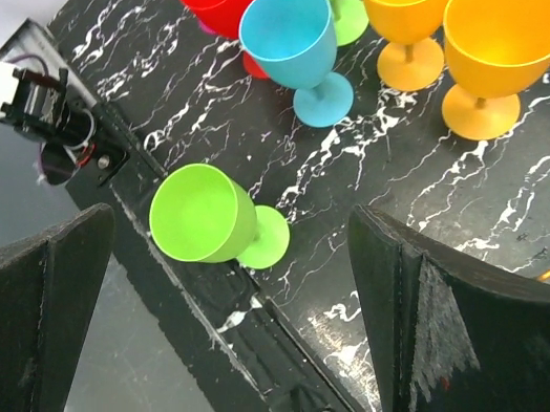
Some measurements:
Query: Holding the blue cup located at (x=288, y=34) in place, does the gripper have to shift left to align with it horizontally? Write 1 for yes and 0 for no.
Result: 0
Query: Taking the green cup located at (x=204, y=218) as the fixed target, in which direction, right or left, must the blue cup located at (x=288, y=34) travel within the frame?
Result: Left
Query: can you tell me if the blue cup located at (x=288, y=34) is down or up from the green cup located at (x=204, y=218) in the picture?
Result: Up
